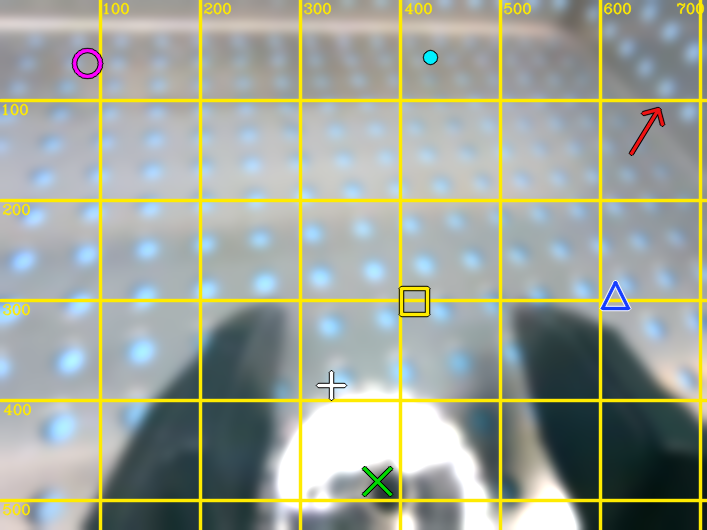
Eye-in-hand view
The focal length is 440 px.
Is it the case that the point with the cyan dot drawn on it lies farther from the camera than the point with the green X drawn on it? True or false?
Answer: True
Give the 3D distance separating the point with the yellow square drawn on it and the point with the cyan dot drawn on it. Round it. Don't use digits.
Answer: Fourteen centimetres
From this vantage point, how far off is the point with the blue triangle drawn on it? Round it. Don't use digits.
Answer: Fourteen centimetres
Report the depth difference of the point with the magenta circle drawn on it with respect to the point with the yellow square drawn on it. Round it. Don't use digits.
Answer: Four centimetres
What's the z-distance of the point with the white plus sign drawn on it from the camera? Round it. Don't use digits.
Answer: Twelve centimetres
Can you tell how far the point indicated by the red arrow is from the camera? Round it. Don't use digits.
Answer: Twenty centimetres
